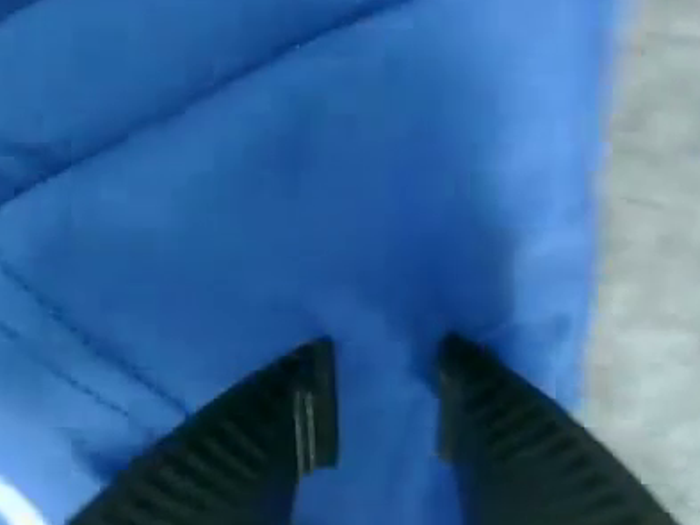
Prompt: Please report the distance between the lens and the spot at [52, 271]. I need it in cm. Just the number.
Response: 14.2

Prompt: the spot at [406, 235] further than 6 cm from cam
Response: yes

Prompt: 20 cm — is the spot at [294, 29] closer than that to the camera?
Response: yes

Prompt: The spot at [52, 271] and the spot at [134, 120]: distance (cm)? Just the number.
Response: 3.2

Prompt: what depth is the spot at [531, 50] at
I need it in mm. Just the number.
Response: 118

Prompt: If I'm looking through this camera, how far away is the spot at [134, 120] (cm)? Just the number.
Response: 13.1

